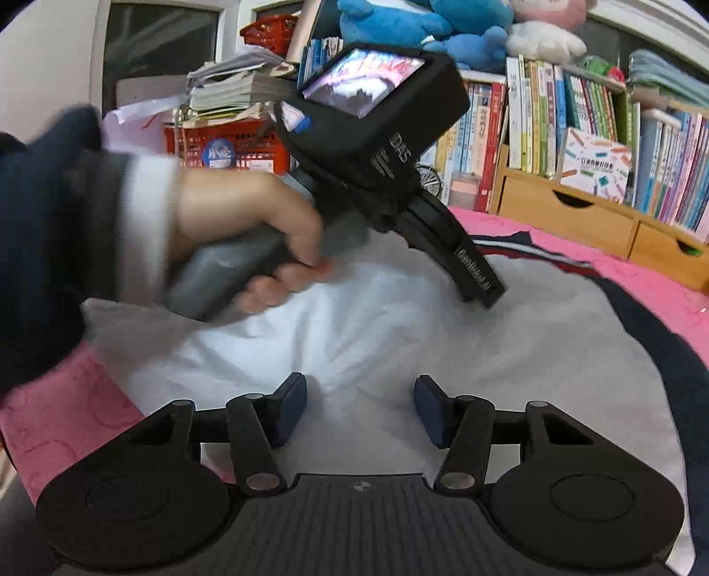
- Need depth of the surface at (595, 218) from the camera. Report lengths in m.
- 0.399 metres
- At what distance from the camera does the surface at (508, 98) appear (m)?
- 0.432 metres
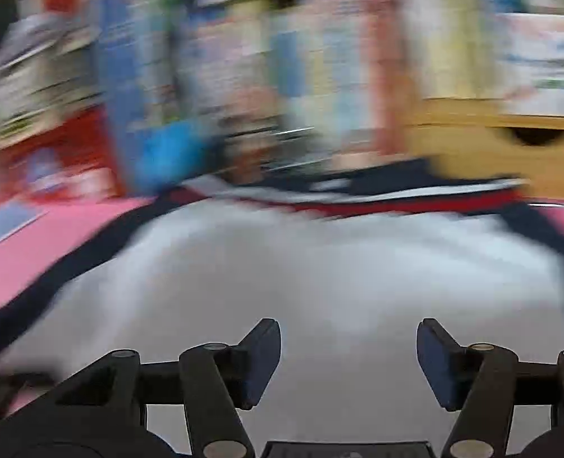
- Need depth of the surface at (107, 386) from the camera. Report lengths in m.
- 0.080 metres
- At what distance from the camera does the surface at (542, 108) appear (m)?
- 0.277 metres
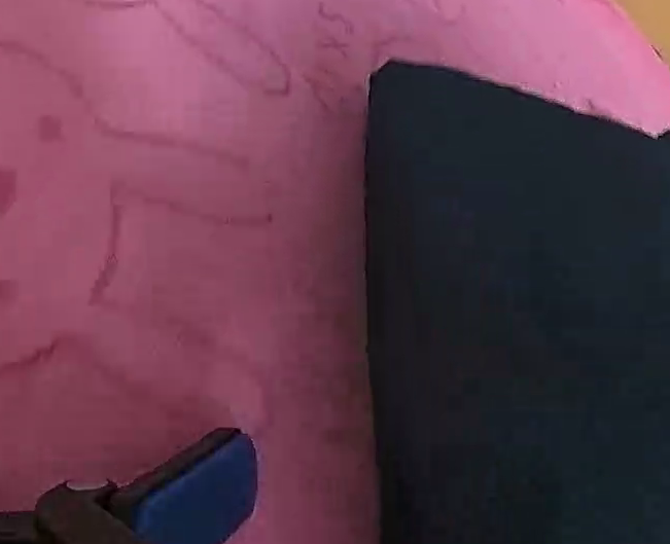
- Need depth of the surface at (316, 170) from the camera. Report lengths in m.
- 0.223 metres
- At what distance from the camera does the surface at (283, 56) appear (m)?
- 0.233 metres
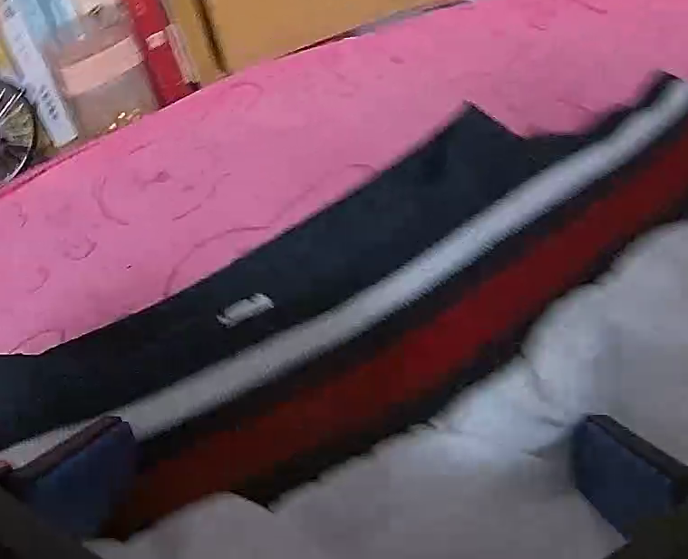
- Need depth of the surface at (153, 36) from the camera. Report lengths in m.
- 0.317 metres
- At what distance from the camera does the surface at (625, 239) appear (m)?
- 0.148 metres
